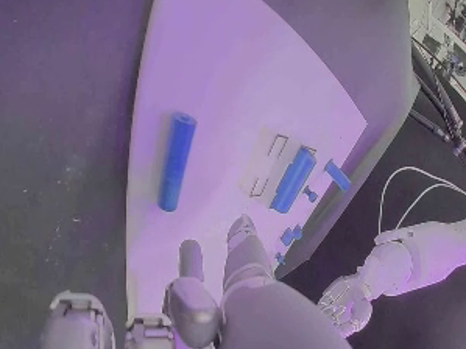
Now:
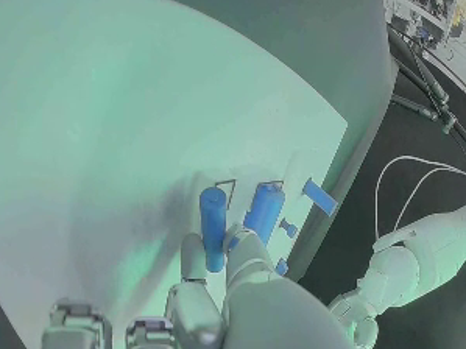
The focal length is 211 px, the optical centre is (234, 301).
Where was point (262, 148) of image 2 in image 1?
[306, 122]
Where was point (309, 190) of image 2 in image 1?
[330, 169]
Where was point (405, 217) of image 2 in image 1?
[407, 219]
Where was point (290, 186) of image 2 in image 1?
[319, 158]
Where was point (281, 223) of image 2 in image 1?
[305, 189]
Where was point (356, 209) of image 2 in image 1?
[363, 205]
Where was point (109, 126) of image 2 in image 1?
[239, 71]
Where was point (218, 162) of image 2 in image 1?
[281, 120]
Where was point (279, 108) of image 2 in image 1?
[322, 97]
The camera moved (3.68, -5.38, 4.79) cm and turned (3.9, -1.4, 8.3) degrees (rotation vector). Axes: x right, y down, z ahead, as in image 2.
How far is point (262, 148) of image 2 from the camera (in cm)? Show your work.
Match in image 1: (306, 122)
Lens distortion: too large to triangulate
Depth: about 14.0 cm
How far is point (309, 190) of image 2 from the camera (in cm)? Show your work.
Match in image 1: (330, 169)
Lens distortion: too large to triangulate
Depth: about 23.0 cm
